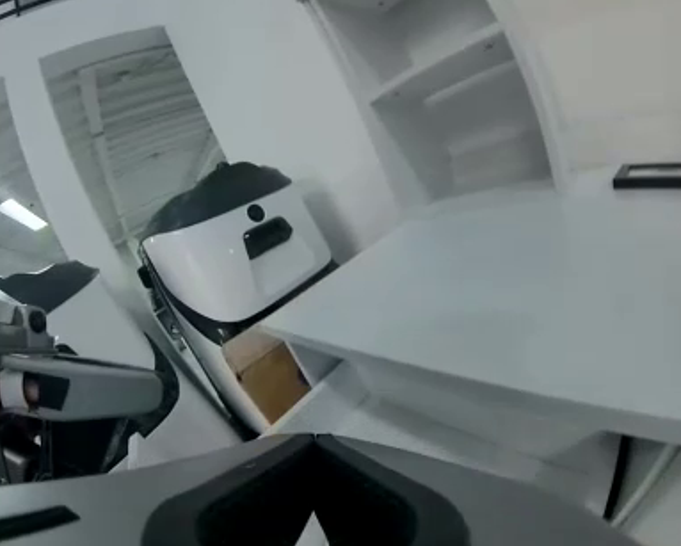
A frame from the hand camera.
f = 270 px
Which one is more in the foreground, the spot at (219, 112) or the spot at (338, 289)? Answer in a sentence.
Depth-wise, of the spot at (219, 112) and the spot at (338, 289), the nearer is the spot at (338, 289).
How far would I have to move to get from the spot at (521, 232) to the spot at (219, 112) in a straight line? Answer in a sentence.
The actual distance between the spot at (521, 232) and the spot at (219, 112) is close to 60.7 in.
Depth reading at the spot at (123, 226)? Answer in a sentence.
From where the picture was taken, the spot at (123, 226) is about 179.1 in away.
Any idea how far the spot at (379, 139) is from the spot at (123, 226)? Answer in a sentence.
Taking depth into account, the spot at (379, 139) and the spot at (123, 226) are 240.6 in apart.
